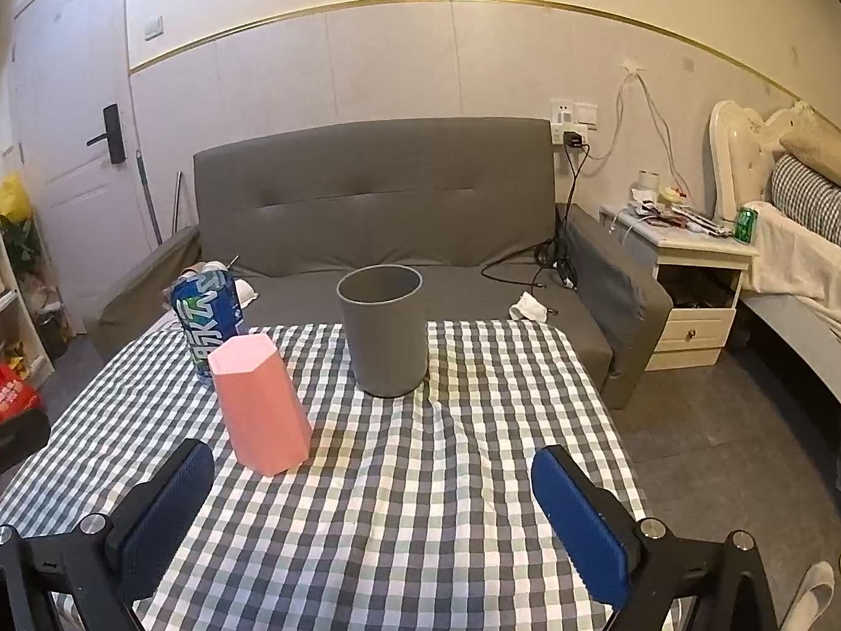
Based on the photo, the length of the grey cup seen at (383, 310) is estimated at 0.118 m.
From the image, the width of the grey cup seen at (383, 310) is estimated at 0.066 m.
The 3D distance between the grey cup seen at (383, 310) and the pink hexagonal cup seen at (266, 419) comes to 0.116 m.
